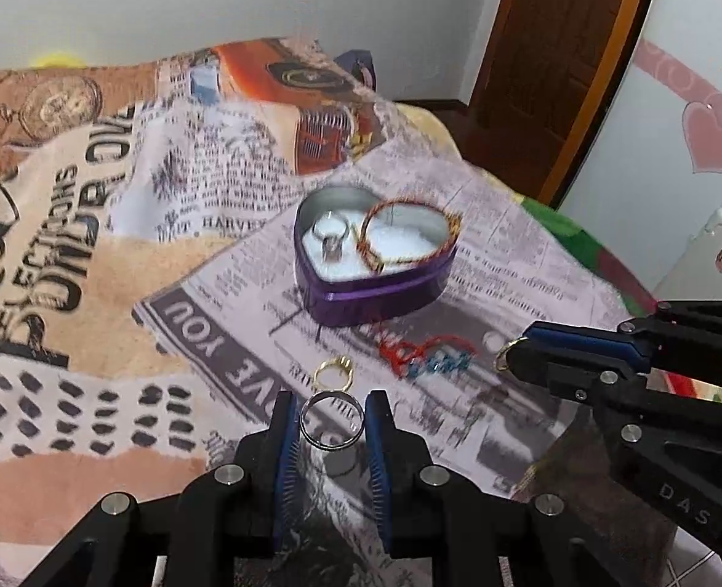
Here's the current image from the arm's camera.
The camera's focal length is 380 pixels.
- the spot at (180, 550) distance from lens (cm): 5.0
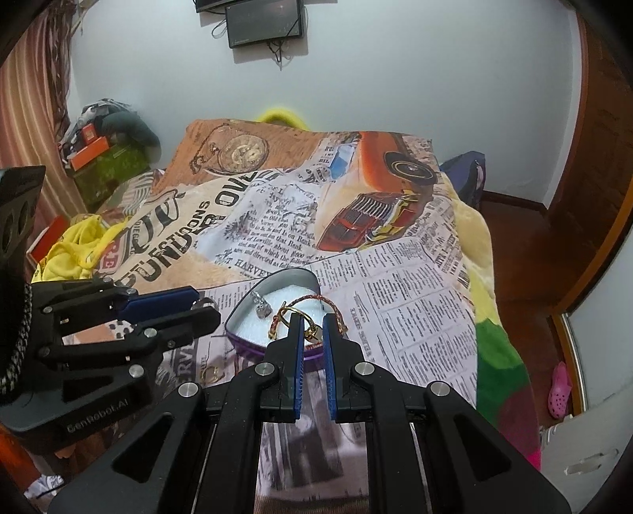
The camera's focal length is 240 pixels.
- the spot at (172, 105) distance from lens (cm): 115.1
